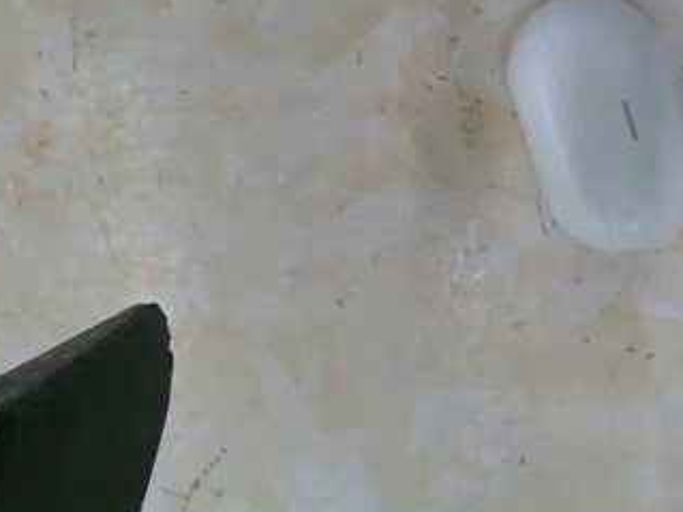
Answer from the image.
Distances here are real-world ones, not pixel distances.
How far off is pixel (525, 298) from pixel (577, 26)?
Around 3.2 inches
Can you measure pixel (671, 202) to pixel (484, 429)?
Around 3.6 inches
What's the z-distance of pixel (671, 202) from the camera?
Around 9.1 inches
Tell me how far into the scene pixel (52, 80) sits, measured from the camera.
Around 11.3 inches
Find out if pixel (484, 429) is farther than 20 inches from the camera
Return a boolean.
False
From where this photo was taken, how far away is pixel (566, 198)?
Around 9.1 inches
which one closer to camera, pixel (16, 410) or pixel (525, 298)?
Pixel (16, 410)
